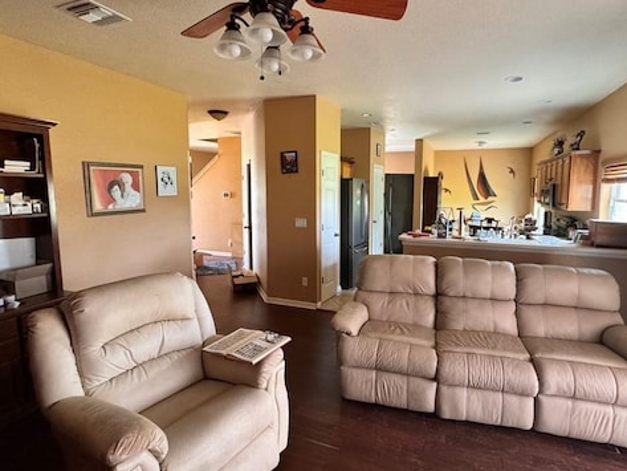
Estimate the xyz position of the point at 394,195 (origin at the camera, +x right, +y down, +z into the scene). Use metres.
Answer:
(2.00, -0.98, 8.04)

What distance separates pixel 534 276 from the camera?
2.56 metres

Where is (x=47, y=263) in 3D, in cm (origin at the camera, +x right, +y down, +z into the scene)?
(-208, 21, 285)

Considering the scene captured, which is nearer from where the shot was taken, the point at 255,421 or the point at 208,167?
the point at 255,421

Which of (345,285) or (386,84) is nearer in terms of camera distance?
(386,84)

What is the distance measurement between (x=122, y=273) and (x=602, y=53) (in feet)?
16.1

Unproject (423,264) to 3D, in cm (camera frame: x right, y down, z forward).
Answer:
(96, 25, 284)

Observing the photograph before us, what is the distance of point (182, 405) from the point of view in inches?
71.3

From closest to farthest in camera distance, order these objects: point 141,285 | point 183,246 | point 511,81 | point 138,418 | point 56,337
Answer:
point 138,418 < point 56,337 < point 141,285 < point 511,81 < point 183,246

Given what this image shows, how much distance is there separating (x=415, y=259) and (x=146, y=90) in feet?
10.8

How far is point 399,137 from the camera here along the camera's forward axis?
24.6ft

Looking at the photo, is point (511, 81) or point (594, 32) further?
point (511, 81)

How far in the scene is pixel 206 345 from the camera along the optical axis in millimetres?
2094

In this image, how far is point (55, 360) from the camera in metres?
1.62

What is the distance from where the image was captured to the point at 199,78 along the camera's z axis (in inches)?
140

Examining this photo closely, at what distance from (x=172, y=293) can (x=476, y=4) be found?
2.56 m

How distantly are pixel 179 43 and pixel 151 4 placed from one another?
1.82 ft

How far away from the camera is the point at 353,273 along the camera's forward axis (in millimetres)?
5449

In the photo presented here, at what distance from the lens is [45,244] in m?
2.86

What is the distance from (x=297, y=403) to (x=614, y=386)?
6.68 feet

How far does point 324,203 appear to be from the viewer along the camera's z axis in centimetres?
455

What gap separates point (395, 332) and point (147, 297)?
5.50 feet

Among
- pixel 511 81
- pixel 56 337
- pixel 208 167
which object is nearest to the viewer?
pixel 56 337
